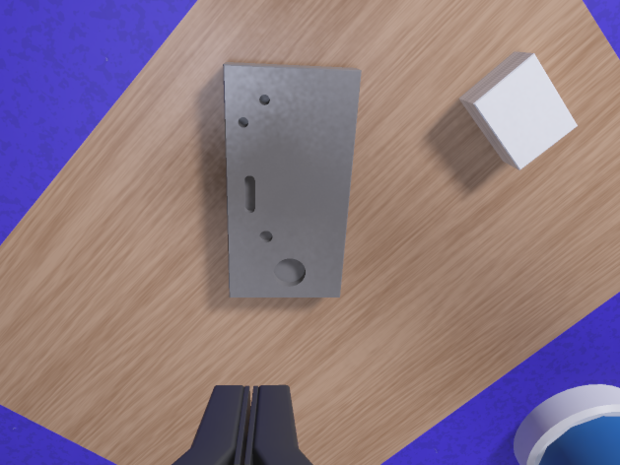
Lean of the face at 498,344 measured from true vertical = 90 degrees
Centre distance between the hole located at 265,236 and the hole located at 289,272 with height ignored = 2.3 cm
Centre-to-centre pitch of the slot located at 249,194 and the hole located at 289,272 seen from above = 4.6 cm
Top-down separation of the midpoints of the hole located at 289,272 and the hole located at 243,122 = 7.8 cm
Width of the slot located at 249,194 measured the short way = 0.5 cm
